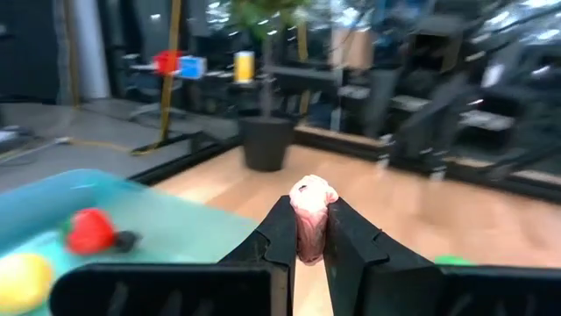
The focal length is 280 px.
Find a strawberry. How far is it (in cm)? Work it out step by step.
Location: (88, 232)
Edge pixels: (81, 210), (95, 253)
Span in the image = sqrt((95 - 81)^2 + (253 - 210)^2) = 45 px
True span: about 4.5 cm
Distance from the camera = focal length * true span / span in the image = 280 * 4.5 / 45 = 28.0 cm
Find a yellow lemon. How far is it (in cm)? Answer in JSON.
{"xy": [26, 270], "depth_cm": 21.2}
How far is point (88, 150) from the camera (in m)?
2.773
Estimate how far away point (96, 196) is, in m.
0.319
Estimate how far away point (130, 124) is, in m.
3.680
